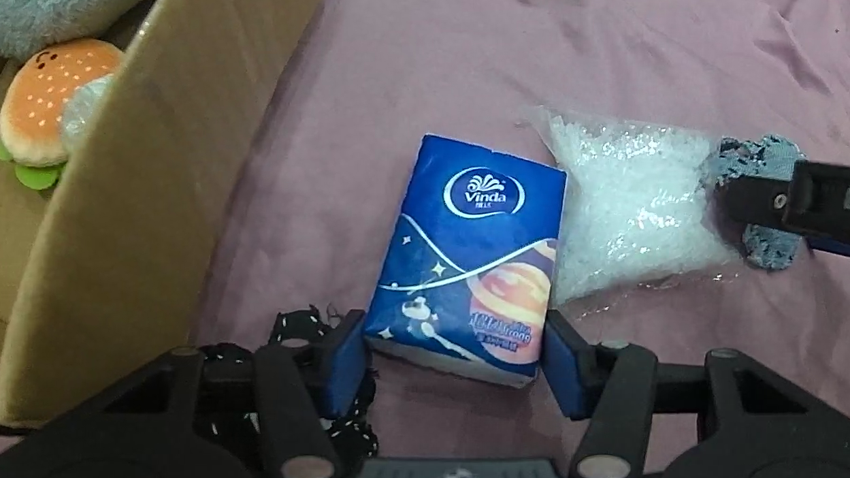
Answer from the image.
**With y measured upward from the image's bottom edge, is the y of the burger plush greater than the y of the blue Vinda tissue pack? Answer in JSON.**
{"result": "yes"}

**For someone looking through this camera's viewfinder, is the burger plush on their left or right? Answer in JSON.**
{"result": "left"}

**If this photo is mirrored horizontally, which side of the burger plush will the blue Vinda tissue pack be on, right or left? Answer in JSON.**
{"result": "left"}

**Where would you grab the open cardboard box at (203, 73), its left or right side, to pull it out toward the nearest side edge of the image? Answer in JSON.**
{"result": "left"}

